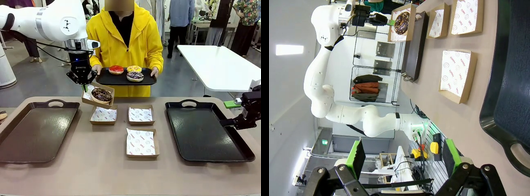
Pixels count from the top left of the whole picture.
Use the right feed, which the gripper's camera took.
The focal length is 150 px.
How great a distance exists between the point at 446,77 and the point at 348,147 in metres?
4.41

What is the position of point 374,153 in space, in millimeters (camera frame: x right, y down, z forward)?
(-917, 1871, 5029)

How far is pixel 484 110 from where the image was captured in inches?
11.25

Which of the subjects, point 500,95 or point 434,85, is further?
point 434,85

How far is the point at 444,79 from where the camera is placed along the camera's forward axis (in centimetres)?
47.2

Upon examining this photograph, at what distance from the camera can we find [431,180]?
0.64m

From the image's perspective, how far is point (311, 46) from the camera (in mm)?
3059

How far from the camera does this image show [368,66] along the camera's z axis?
4.11 m

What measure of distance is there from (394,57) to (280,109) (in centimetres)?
325.7

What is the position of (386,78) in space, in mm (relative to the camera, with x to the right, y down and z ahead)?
(-378, -668, 4275)

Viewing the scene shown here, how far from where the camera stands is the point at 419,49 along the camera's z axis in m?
0.70

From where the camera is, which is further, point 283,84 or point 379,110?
point 379,110

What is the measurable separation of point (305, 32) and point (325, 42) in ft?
9.62

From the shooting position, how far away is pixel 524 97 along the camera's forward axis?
0.20 m

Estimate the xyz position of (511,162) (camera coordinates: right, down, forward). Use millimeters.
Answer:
(192, 104, 187)

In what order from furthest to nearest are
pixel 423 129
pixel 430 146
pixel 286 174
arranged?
1. pixel 286 174
2. pixel 423 129
3. pixel 430 146

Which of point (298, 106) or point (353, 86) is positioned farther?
point (353, 86)

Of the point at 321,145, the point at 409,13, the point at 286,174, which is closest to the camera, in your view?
the point at 409,13

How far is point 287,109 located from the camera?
7.255 feet

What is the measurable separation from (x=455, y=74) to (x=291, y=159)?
10.808 feet

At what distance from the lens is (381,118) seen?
2.958ft

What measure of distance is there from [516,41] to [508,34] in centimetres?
2.8

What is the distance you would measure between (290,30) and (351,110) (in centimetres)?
237.2
